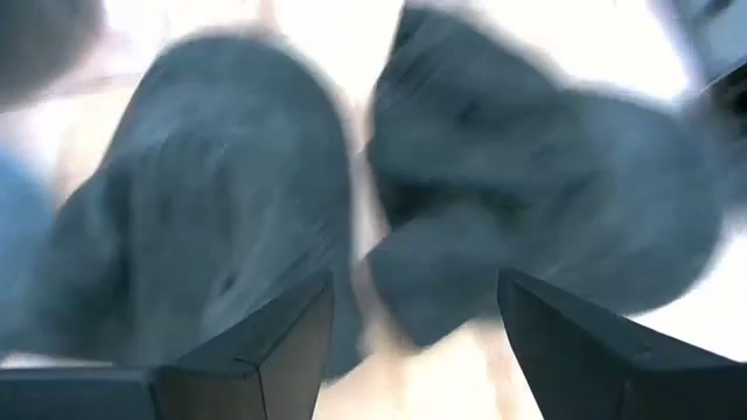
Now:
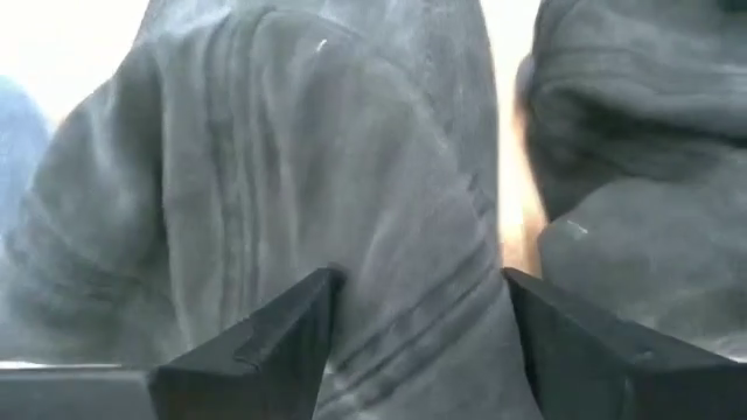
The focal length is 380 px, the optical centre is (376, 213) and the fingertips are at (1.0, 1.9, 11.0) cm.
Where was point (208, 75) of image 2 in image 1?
[159, 170]
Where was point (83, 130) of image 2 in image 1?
[82, 206]
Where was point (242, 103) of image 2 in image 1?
[178, 181]
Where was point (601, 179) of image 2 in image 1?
[410, 215]
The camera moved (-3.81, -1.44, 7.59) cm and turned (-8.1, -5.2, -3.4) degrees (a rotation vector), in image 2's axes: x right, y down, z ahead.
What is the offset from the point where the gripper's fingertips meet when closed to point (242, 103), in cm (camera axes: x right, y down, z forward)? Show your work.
Same point in image 1: (178, 181)
Lens distortion: small, but the shift is too small to rely on once the turn is undone
Estimated depth ≈ 10.7 cm
Right of the camera = (x − centre x) × depth ÷ focal length = (242 − 376) × 10.7 ÷ 380 = -3.8 cm
Down from the camera = (y − centre y) × depth ÷ focal length = (103 − 213) × 10.7 ÷ 380 = -3.1 cm
From the fingertips = (right, down, depth) − fingertips = (-3.8, -3.1, 10.7) − (1.0, 1.9, 11.0) = (-4.8, -5.0, -0.3) cm
Is that point where the fingertips would close? no
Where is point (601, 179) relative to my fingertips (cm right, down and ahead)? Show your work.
Same point in image 1: (410, 215)
Lens distortion: small
Without the rotation = (410, 215) rotated by (8.1, 5.2, 3.4) degrees = (447, 164)
Parallax in x = 447 − 601 = -154 px
Pixels from centre = 447 − 376 = 71 px
Depth = (focal length × move right − pixels from centre × move ahead) ÷ parallax = (380 × (-3.81) − 71 × 7.59) ÷ (-154) = (-1447.8 − 538.89) ÷ (-154) = -1986.69 ÷ (-154) = 12.9 cm
Right of the camera = (x − centre x) × depth ÷ focal length = (601 − 376) × 12.9 ÷ 380 = 7.6 cm
Down from the camera = (y − centre y) × depth ÷ focal length = (179 − 213) × 12.9 ÷ 380 = -1.2 cm
From the fingertips = (right, down, depth) − fingertips = (7.6, -1.2, 12.9) − (1.0, 1.9, 11.0) = (6.6, -3.1, 1.9) cm
Is that point where the fingertips would close? no
